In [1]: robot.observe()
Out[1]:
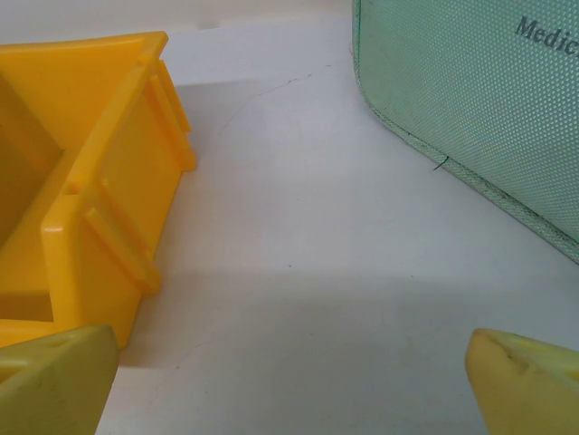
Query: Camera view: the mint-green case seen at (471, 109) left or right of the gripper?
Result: Hmm, right.
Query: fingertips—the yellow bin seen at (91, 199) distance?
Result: Roughly 9.0 centimeters.
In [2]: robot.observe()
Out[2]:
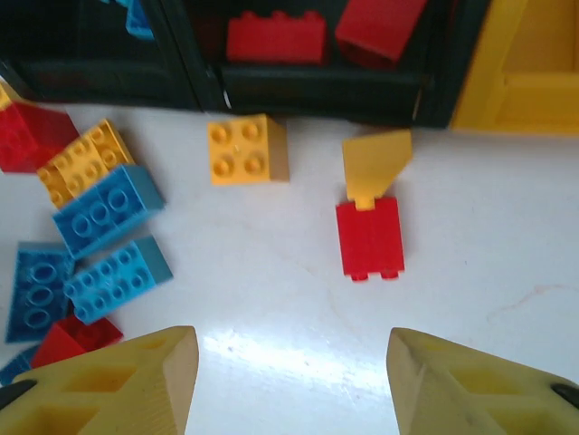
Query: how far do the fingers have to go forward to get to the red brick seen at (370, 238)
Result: 9.2 centimeters ahead.
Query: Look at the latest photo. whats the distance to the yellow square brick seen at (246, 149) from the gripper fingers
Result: 10.6 centimeters.
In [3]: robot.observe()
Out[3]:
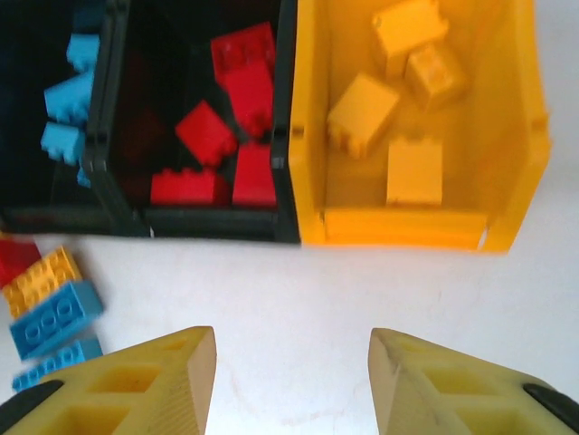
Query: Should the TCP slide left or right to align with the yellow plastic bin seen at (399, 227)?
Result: Right.
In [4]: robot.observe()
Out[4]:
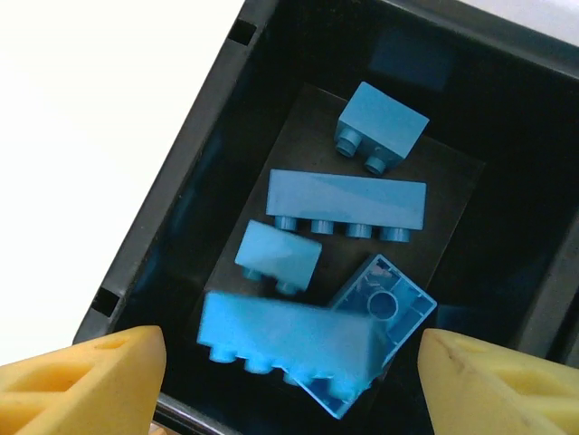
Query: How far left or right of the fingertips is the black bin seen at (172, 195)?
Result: 3.6 centimeters to the left, more or less.
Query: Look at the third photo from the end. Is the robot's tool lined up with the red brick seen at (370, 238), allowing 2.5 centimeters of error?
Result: no
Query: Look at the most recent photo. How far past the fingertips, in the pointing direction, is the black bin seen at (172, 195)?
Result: Around 2.9 centimeters to go.
